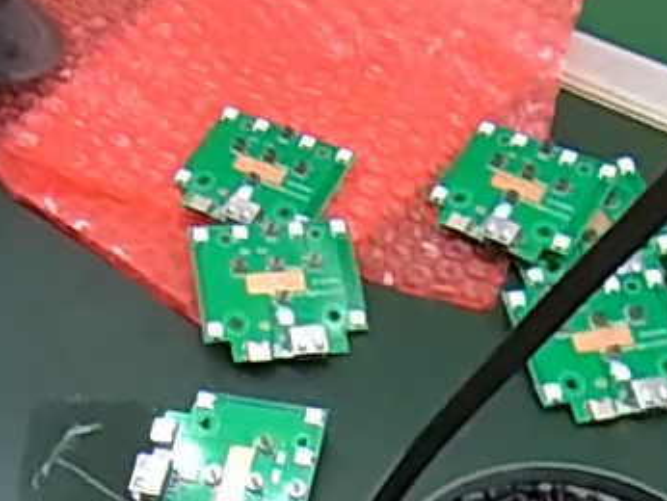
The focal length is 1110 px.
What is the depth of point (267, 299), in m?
0.391
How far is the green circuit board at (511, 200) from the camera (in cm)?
42.0
